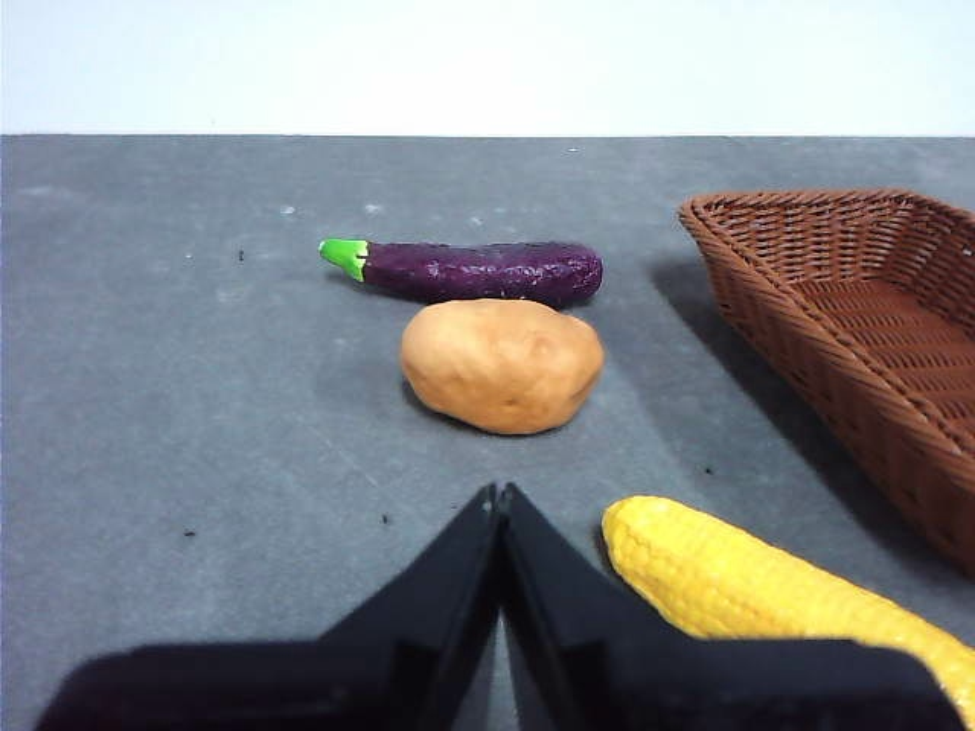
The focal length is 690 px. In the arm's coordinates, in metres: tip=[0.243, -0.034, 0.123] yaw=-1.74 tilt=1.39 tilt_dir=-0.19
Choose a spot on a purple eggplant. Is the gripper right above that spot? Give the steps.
Purple eggplant: pixel (550, 273)
Where the gripper would land: below the image
Offset right in the image ≈ 0.036 m
Offset up in the image ≈ 0.292 m
Image right, in the arm's axes = (cos(yaw), sin(yaw)) = (cos(-1.74), sin(-1.74)) = (-0.168, -0.986)
Image up, in the arm's axes = (-sin(yaw), cos(yaw)) = (0.986, -0.168)
Move = offset right · image right + offset up · image up = 0.036 · (-0.168, -0.986) + 0.292 · (0.986, -0.168) = (0.282, -0.085) m
Goal = tip + move = (0.243, -0.034) + (0.282, -0.085) = (0.525, -0.119) m
Distance to move = √(0.282² + (-0.085)²) = 0.295 m
Lined up (within 0.02 m)? 0.295 ≥ 0.02, so no
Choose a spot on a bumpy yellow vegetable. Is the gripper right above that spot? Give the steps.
Bumpy yellow vegetable: pixel (716, 579)
Where the gripper would land: below the image
Offset right in the image ≈ 0.075 m
Offset up in the image ≈ 0.065 m
Image right, in the arm's axes = (cos(yaw), sin(yaw)) = (cos(-1.74), sin(-1.74)) = (-0.168, -0.986)
Image up, in the arm's axes = (-sin(yaw), cos(yaw)) = (0.986, -0.168)
Move = offset right · image right + offset up · image up = 0.075 · (-0.168, -0.986) + 0.065 · (0.986, -0.168) = (0.051, -0.085) m
Goal = tip + move = (0.243, -0.034) + (0.051, -0.085) = (0.294, -0.119) m
Distance to move = √(0.051² + (-0.085)²) = 0.099 m
Lined up (within 0.02 m)? 0.099 ≥ 0.02, so no
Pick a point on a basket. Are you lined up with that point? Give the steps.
Basket: pixel (847, 285)
Where the gripper would land: below the image
Offset right in the image ≈ 0.242 m
Offset up in the image ≈ 0.339 m
Image right, in the arm's axes = (cos(yaw), sin(yaw)) = (cos(-1.74), sin(-1.74)) = (-0.168, -0.986)
Image up, in the arm's axes = (-sin(yaw), cos(yaw)) = (0.986, -0.168)
Move = offset right · image right + offset up · image up = 0.242 · (-0.168, -0.986) + 0.339 · (0.986, -0.168) = (0.294, -0.296) m
Goal = tip + move = (0.243, -0.034) + (0.294, -0.296) = (0.537, -0.330) m
Distance to move = √(0.294² + (-0.296)²) = 0.417 m
Lined up (within 0.02 m)? 0.417 ≥ 0.02, so no
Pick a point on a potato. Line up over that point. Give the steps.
Potato: pixel (509, 366)
Where the gripper would land: below the image
Offset right in the image ≈ 0.009 m
Offset up in the image ≈ 0.163 m
Image right, in the arm's axes = (cos(yaw), sin(yaw)) = (cos(-1.74), sin(-1.74)) = (-0.168, -0.986)
Image up, in the arm's axes = (-sin(yaw), cos(yaw)) = (0.986, -0.168)
Move = offset right · image right + offset up · image up = 0.009 · (-0.168, -0.986) + 0.163 · (0.986, -0.168) = (0.159, -0.036) m
Goal = tip + move = (0.243, -0.034) + (0.159, -0.036) = (0.402, -0.070) m
Distance to move = √(0.159² + (-0.036)²) = 0.163 m
Lined up before the move (within 0.02 m)? 0.163 ≥ 0.02, so no
